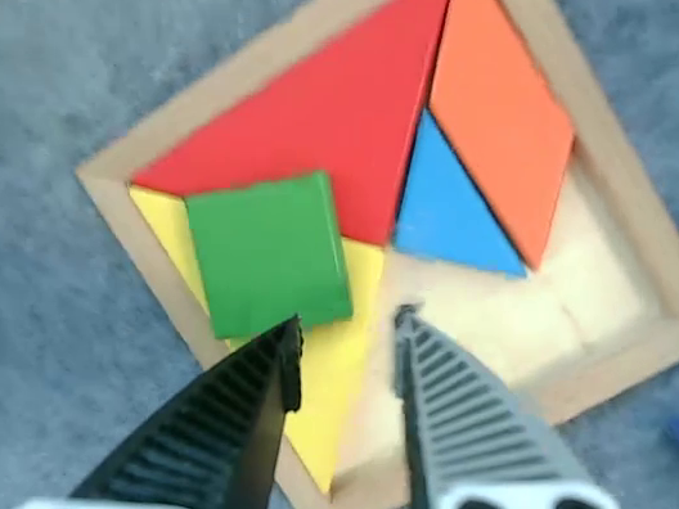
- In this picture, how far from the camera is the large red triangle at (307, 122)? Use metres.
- It's roughly 0.139 m from the lens.
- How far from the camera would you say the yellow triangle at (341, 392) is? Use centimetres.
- 14.9 cm.
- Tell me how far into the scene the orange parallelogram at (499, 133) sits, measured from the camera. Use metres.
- It's roughly 0.135 m from the lens.
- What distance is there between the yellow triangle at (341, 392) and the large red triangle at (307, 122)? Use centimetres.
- Roughly 6.8 cm.
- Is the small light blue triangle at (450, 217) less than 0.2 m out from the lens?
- Yes.
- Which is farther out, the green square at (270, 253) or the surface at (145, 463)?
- The green square at (270, 253) is farther.
